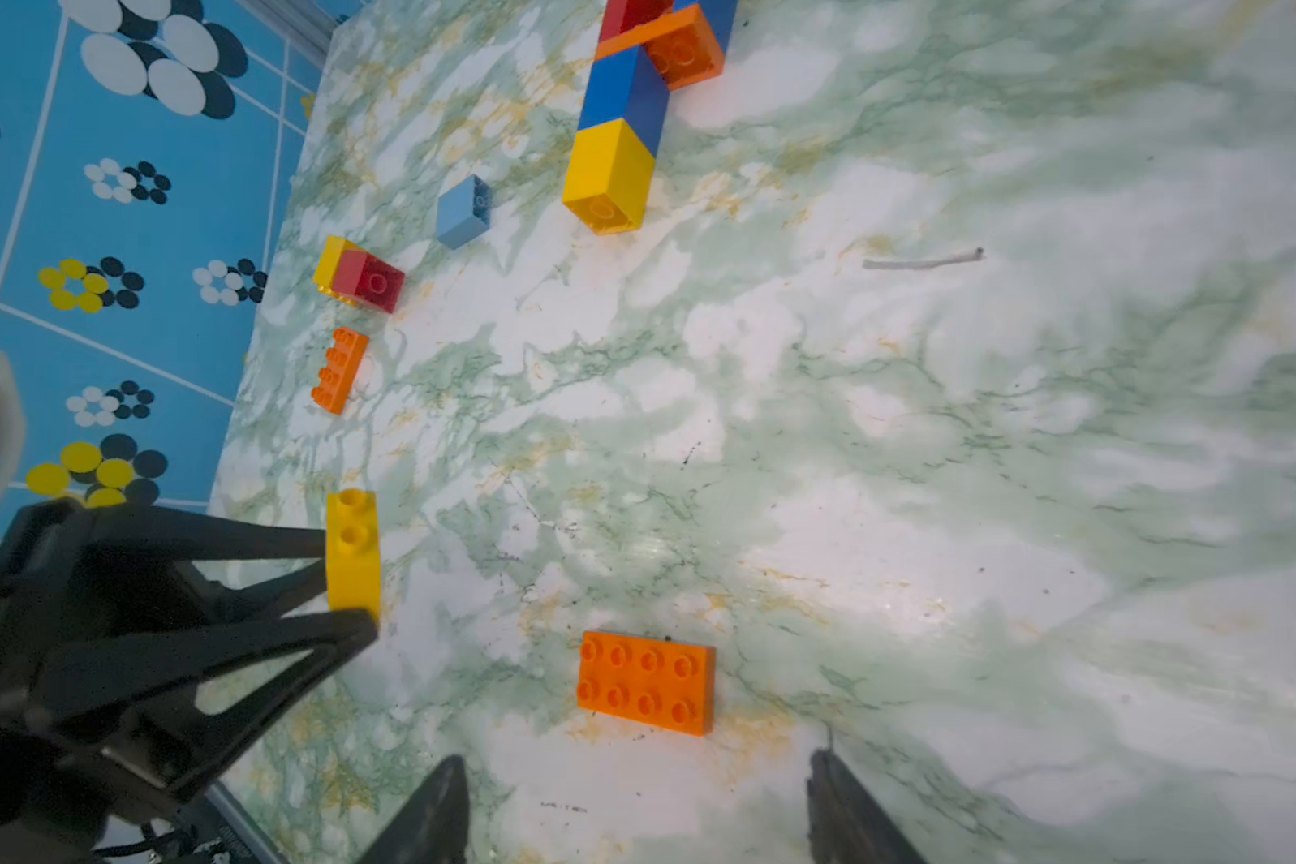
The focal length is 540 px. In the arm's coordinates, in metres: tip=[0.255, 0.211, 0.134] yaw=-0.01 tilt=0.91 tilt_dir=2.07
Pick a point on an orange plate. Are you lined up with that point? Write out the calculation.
Orange plate: pixel (647, 683)
Spot straight below the gripper: (823, 720)
Offset right in the image: about -0.068 m
Offset up in the image: about 0.010 m
Image right, in the arm's axes = (cos(yaw), sin(yaw)) = (cos(-0.01), sin(-0.01)) = (1.000, -0.010)
Image up, in the arm's axes = (-sin(yaw), cos(yaw)) = (0.010, 1.000)
Move = offset right * image right + offset up * image up = -0.068 * (1.000, -0.010) + 0.010 * (0.010, 1.000) = (-0.068, 0.011) m
Goal = tip + move = (0.255, 0.211) + (-0.068, 0.011) = (0.187, 0.222) m
Length of the move = sqrt((-0.068)^2 + 0.011^2) = 0.069 m
Lined up (within 0.02 m)? 0.069 >= 0.02, so no
